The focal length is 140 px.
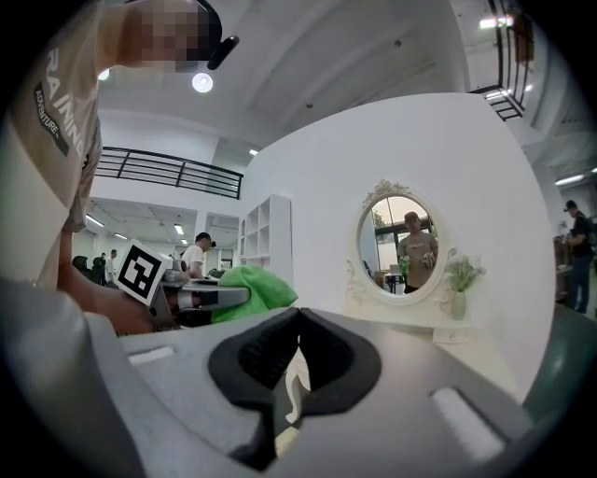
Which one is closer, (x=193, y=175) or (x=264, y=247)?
(x=264, y=247)

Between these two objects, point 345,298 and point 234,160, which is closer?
point 345,298

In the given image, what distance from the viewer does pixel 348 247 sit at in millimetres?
941

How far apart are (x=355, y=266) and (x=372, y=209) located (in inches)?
15.59

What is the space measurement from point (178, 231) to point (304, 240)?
4361 millimetres

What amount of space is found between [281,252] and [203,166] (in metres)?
3.359

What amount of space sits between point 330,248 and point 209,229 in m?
4.307

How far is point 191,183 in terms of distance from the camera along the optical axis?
8.899ft

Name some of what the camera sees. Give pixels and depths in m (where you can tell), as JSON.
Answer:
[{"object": "cloth", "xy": [254, 288], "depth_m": 0.226}, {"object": "oval mirror", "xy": [403, 246]}]

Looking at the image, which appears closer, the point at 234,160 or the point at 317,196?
the point at 317,196

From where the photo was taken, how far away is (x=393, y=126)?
742 millimetres

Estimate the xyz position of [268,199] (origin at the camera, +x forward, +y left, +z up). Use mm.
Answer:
(1515, 353, 433)

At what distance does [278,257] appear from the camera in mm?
1388

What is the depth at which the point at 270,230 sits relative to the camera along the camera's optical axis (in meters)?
1.393

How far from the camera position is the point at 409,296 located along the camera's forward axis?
61.0cm

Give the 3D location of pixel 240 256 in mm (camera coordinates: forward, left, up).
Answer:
(2023, 904, -276)

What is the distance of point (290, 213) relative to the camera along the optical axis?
62.16 inches

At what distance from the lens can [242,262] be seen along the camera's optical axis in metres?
2.004
